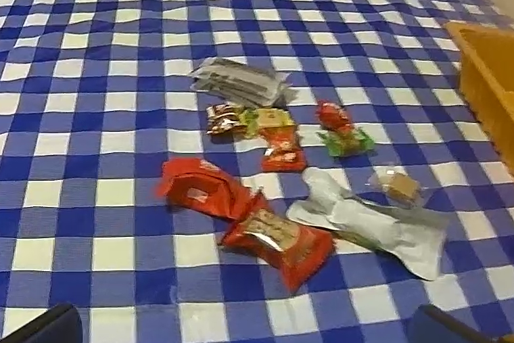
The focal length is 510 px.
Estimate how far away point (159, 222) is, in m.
0.357
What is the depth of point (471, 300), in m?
0.325
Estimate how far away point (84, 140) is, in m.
0.408
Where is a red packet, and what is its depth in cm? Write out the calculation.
Position in the image: (292, 247)
Edges: (241, 216), (318, 267)
Apparent size = sqrt((318 - 241)^2 + (267 - 216)^2) = 92 px
Physical size ≈ 6.2 cm
Depth = focal length * physical size / apparent size = 510 * 6.2 / 92 = 34.4 cm
